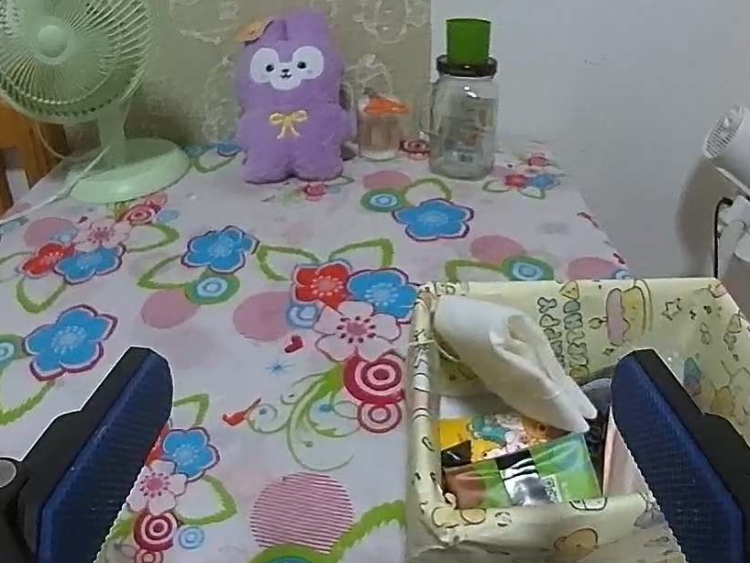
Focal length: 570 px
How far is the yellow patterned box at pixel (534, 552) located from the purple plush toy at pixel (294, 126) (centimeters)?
About 55.1 centimeters
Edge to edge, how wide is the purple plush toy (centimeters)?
About 12.6 centimeters
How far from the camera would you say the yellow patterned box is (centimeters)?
About 18.7 centimeters
